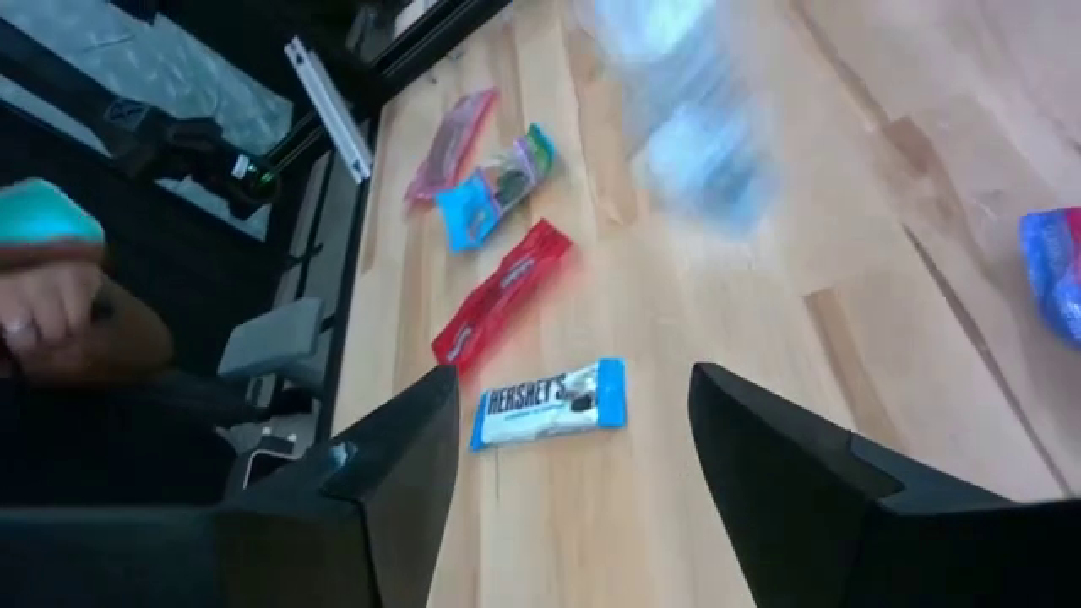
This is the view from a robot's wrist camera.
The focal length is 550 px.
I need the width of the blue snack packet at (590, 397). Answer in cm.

approx. 2.9 cm

